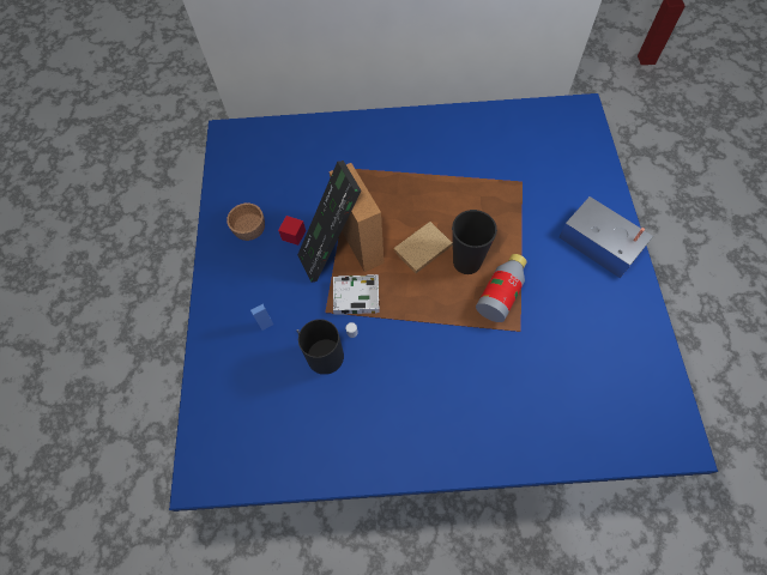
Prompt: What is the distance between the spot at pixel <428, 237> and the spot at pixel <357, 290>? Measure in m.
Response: 0.164

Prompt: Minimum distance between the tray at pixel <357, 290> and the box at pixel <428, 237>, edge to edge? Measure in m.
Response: 0.058

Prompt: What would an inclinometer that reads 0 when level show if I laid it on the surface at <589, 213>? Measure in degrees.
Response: 0

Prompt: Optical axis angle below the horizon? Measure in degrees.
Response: 64

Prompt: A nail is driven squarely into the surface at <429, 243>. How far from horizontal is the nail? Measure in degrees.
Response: 90

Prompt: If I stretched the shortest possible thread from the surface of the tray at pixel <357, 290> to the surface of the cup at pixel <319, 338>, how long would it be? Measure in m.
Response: 0.046

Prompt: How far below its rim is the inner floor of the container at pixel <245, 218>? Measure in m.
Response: 0.027

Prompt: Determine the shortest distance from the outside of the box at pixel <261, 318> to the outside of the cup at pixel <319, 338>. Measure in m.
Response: 0.079

